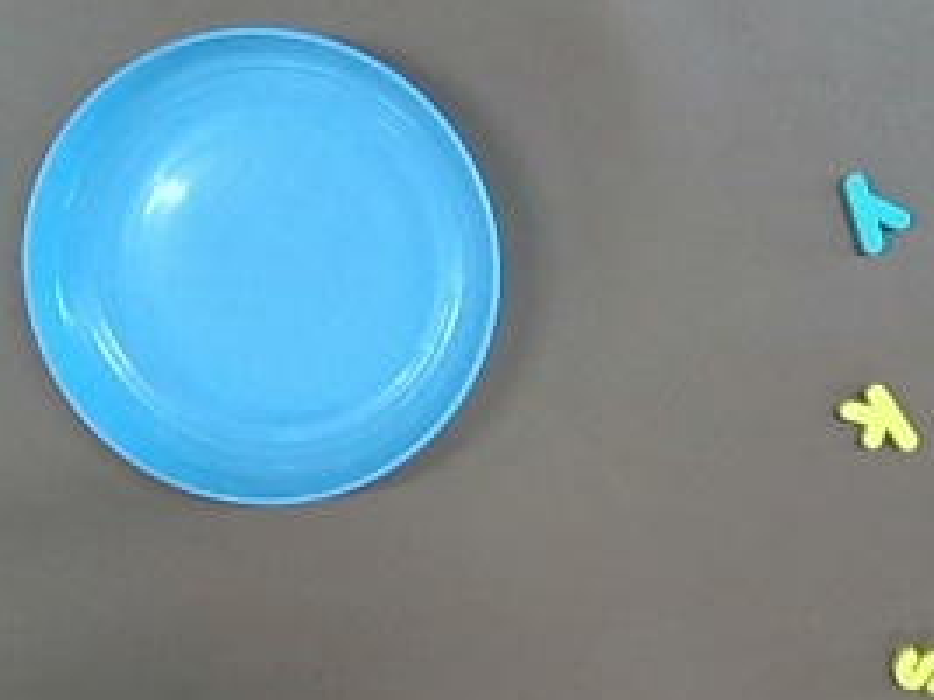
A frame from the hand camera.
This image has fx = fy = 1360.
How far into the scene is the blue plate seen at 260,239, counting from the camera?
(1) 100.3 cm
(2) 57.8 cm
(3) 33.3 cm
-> 2
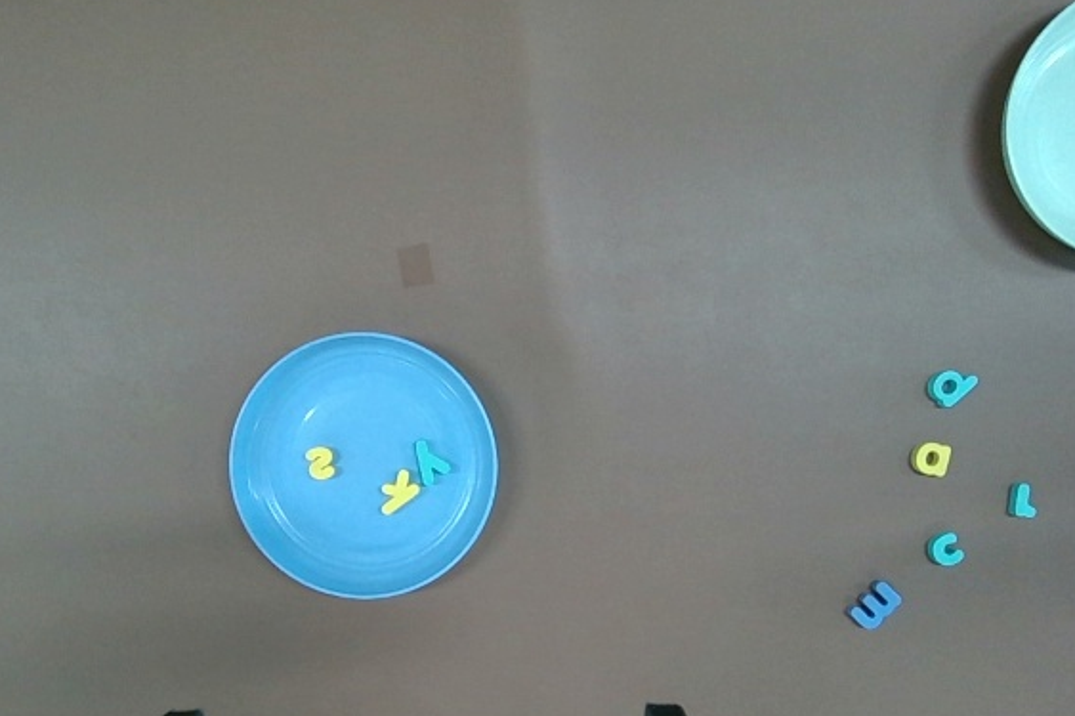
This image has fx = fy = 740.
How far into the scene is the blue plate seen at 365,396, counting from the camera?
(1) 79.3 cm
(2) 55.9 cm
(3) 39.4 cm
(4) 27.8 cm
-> 2
